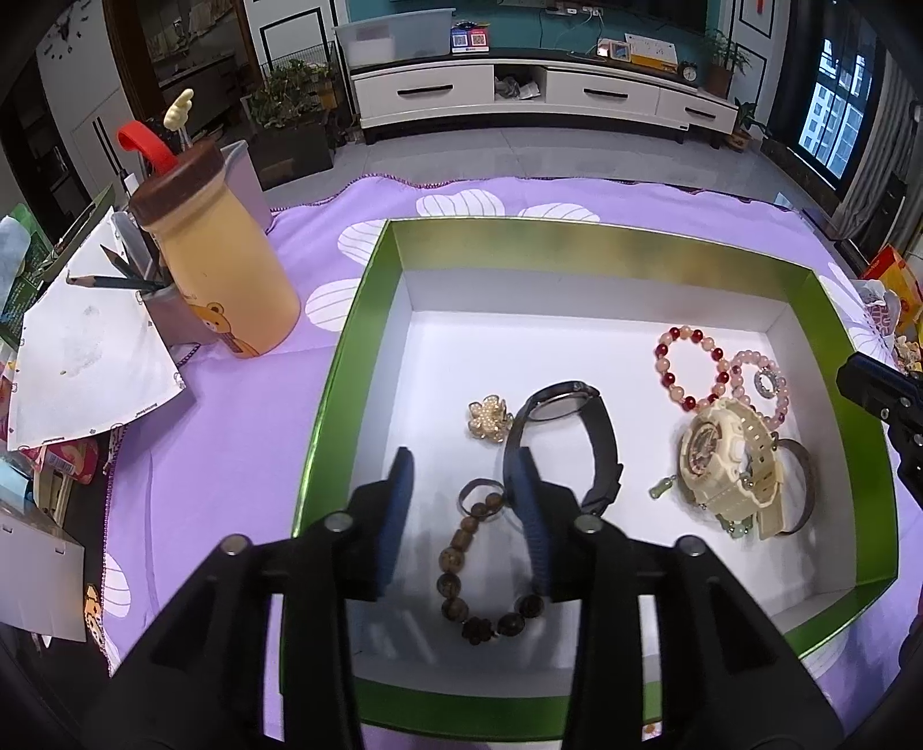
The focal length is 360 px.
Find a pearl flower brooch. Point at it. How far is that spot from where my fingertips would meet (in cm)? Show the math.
Where the fingertips would meet: at (460, 458), depth ~ 13.1 cm
Pearl flower brooch: at (489, 419), depth ~ 17.2 cm
Forward = object depth - fingertip depth = 17.2 - 13.1 = 4.1 cm
Right of the fingertips ~ 1.4 cm
Down from the fingertips ~ -0.9 cm
Total distance = sqrt(forward**2 + right**2 + down**2) = sqrt(4.1**2 + 1.4**2 + (-0.9)**2) = 4.4 cm
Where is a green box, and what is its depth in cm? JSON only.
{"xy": [370, 323], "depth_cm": 15.1}
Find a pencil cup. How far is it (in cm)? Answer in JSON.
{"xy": [168, 306], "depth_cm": 18.2}
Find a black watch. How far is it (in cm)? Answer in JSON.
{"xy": [571, 439], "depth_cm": 17.4}
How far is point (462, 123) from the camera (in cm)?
135.7
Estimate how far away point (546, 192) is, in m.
0.301
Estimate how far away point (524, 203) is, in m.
0.290
